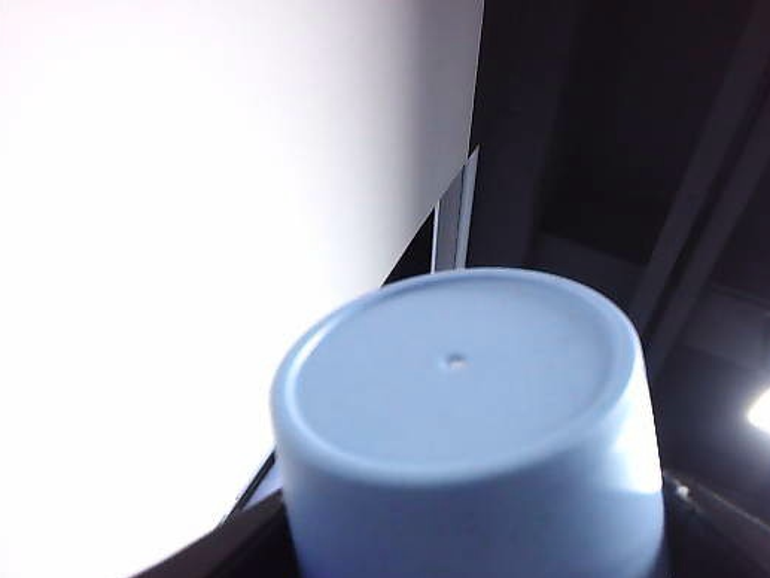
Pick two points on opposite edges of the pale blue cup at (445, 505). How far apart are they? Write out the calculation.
Actual size ≈ 5.6 cm
Edges: (289, 522), (660, 482)
Size in the image = √((660 − 289)² + (522 − 482)²) = 373 px
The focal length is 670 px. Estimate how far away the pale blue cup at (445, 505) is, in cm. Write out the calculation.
Distance from the camera = focal length × actual size ÷ size in the image = 670 × 5.6 ÷ 373 = 10.1 cm
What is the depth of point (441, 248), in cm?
260.5
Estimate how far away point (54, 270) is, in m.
0.727
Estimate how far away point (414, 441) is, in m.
0.088
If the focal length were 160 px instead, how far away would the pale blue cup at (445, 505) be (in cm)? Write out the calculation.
Distance from the camera = focal length × actual size ÷ size in the image = 160 × 5.6 ÷ 373 = 2.4 cm
